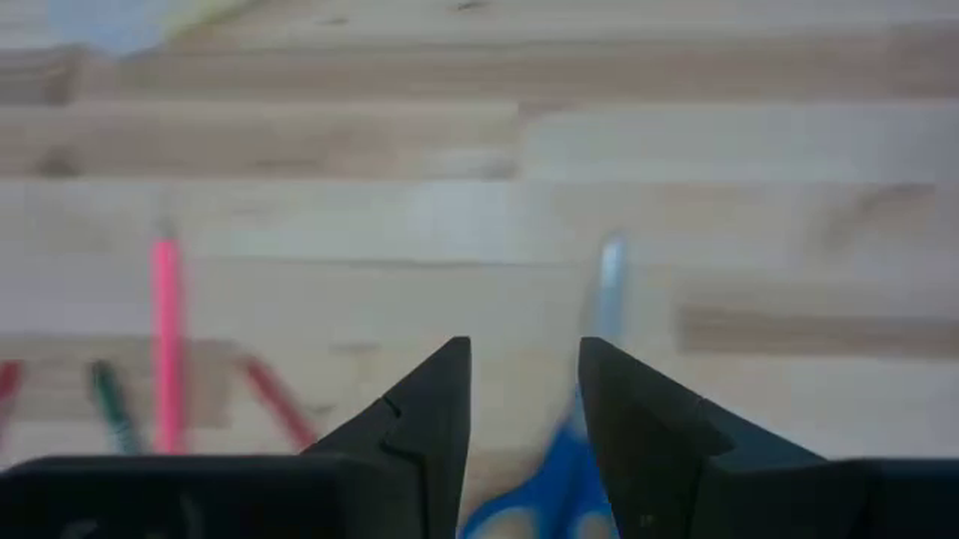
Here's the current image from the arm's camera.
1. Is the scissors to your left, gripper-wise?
no
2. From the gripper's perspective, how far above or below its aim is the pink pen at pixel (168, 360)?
7.8 cm down
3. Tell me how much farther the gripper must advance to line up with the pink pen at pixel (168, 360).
12.7 cm
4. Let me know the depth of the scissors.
22.8 cm
